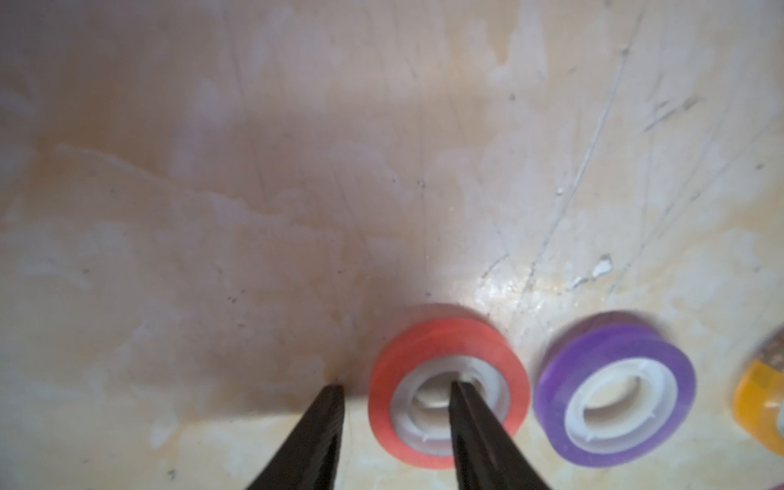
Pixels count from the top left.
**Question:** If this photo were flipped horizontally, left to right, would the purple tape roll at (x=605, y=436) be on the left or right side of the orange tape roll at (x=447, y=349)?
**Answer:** left

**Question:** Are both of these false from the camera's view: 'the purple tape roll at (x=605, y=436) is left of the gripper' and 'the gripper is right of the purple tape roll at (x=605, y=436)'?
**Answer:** yes

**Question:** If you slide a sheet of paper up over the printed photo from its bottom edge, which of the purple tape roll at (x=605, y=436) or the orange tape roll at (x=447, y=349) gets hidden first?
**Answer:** the purple tape roll

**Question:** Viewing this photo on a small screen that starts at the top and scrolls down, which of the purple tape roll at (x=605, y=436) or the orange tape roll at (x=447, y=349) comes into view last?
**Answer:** the purple tape roll

